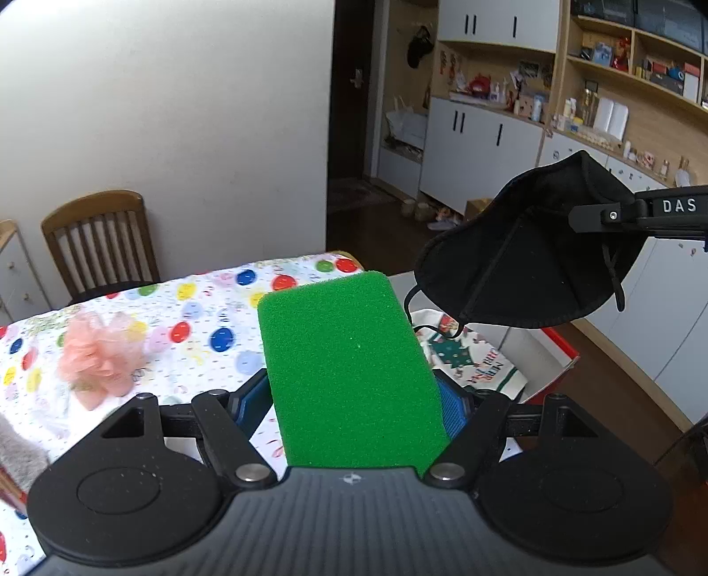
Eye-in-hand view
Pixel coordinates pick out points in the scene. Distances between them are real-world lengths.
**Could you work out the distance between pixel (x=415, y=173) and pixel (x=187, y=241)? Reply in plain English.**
It comes to 190.9 centimeters.

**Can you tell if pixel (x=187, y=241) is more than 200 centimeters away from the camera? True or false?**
false

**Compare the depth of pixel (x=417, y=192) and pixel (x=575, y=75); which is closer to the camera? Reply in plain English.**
Pixel (x=575, y=75) is nearer the lens.

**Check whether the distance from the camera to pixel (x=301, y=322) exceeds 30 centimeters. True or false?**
false

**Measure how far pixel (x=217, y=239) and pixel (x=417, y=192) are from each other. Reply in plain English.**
179.5 centimeters or so.

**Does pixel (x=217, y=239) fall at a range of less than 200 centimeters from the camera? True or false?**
true

